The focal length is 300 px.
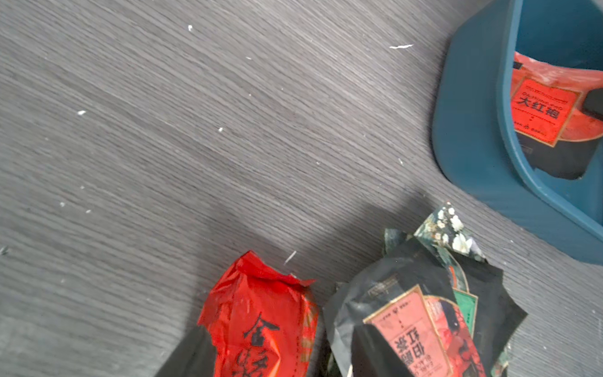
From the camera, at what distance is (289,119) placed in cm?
18.8

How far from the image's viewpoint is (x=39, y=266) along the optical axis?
124 mm

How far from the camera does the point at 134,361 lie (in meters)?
0.138

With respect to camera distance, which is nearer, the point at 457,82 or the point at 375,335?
the point at 375,335

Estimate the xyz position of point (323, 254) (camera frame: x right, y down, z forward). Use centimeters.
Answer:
(1.2, 3.7, 18.9)

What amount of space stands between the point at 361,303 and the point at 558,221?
15.5cm

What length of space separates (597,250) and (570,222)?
0.059 meters

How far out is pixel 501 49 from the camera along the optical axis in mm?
194

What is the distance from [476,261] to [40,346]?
0.235 m

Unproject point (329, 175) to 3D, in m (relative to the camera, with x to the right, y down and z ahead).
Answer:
(0.017, -0.008, 0.197)

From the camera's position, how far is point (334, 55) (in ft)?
0.683

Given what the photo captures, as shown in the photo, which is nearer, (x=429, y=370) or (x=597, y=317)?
(x=429, y=370)

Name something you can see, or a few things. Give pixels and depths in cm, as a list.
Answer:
- bowed red foil tea bag (259, 334): 13.5 cm

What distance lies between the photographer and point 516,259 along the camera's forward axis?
27.1cm

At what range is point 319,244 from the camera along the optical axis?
188mm

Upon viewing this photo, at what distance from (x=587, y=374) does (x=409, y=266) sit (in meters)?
0.254

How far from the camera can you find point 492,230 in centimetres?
26.2

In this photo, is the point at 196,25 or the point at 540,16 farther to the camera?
the point at 540,16
